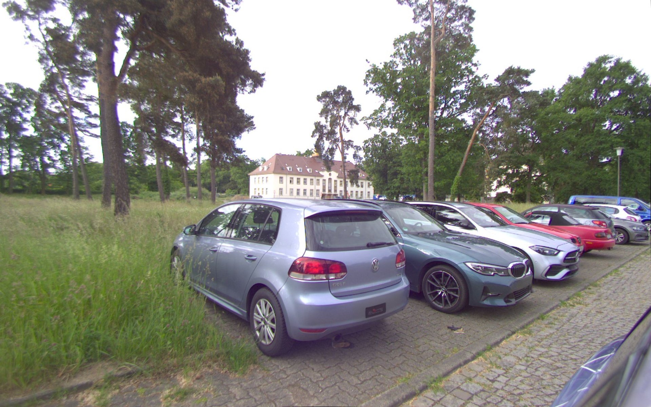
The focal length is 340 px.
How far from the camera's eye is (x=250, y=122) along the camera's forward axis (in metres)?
9.07

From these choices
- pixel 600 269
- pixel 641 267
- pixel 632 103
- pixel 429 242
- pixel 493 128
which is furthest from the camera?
pixel 632 103

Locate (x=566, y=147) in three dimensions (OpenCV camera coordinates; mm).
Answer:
(45405, -9274, 62274)

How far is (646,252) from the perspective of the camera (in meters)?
10.7

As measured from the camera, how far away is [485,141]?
4858 centimetres

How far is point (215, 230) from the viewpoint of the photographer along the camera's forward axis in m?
4.54

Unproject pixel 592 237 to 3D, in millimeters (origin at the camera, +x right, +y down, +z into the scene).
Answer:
(7521, 1001, 9324)

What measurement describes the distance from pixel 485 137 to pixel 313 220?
5205 centimetres

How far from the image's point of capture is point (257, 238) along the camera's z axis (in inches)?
143

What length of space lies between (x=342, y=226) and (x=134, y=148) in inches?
377

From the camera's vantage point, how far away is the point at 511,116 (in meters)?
45.1

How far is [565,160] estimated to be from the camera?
5363 centimetres

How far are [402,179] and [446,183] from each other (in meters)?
25.4

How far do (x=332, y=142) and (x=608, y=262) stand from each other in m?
55.6

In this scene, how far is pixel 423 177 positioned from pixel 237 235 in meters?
51.5

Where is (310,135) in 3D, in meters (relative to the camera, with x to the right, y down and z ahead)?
(-1.89, -11.08, 60.10)

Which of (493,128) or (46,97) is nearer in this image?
(46,97)

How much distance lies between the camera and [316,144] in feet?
196

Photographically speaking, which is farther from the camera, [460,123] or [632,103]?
[632,103]

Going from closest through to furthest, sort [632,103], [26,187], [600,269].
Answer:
1. [600,269]
2. [632,103]
3. [26,187]

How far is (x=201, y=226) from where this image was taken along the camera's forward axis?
4.78 m

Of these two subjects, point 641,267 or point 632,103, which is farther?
point 632,103

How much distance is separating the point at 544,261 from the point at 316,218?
508cm
